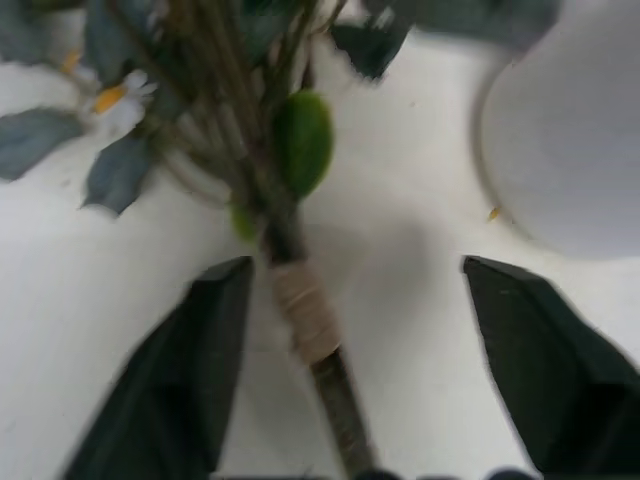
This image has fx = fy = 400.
Input: Tell me the distance from the viewpoint to the spot at x=424, y=105.
Output: 0.143 metres
Input: Tell me how far into the scene the spot at x=389, y=223 sits, measured from the camera.
Output: 0.132 metres
Input: What's the range from the camera to the spot at x=472, y=102?
Output: 0.150 metres
Input: i need the depth for the spot at x=72, y=420
Output: 0.104 metres
Input: distance from camera to the spot at x=92, y=304?
Output: 0.108 metres
Input: Let me know the depth of the spot at x=141, y=293.
Output: 0.112 metres
Input: Tell me the distance from the viewpoint to the spot at x=270, y=135.
Output: 0.100 metres
